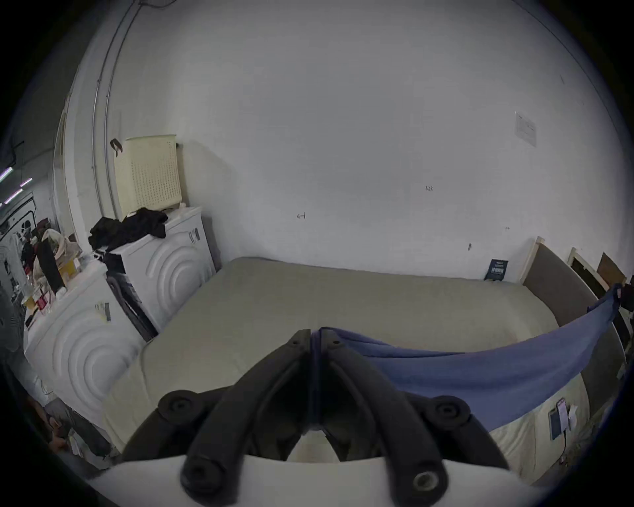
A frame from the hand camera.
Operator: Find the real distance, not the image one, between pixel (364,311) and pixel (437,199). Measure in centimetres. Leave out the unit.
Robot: 65.3
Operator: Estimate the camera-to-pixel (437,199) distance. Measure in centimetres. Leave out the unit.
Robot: 78.5
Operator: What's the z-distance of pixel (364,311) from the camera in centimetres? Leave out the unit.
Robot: 71.9
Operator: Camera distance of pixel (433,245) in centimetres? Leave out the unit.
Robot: 89.2
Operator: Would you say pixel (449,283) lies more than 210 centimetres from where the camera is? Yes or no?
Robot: no
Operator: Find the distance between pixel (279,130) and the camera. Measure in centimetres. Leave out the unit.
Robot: 78.8
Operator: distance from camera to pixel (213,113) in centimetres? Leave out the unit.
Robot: 77.3
